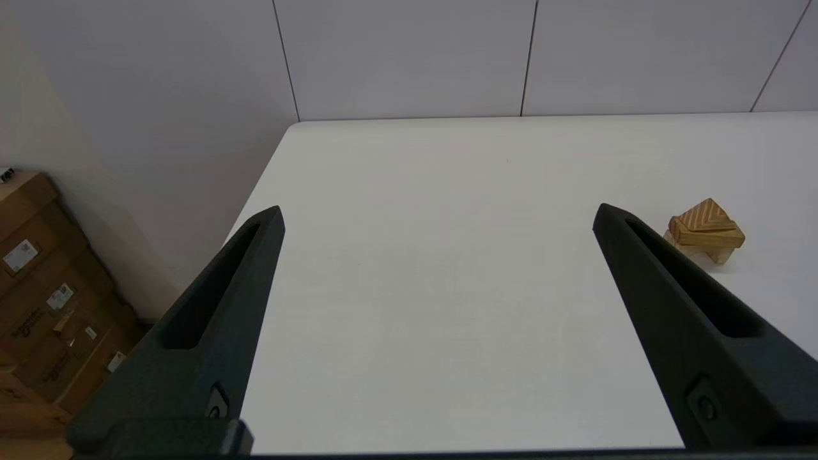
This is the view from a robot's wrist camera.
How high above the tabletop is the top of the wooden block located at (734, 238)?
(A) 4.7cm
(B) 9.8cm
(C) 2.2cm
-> A
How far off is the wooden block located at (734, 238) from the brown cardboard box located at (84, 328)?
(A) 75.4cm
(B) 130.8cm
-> B
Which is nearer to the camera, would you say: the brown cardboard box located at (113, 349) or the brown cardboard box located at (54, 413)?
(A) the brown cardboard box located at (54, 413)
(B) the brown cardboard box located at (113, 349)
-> A
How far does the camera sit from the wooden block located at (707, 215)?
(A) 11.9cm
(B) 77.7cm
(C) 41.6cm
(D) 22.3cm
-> C
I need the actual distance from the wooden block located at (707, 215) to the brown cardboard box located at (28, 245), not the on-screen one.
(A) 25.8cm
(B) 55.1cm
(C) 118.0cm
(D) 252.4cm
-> C
